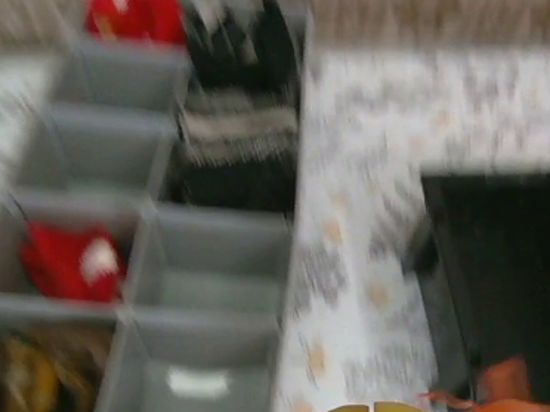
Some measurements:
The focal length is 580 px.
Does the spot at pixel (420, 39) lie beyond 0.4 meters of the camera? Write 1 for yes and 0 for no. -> 1
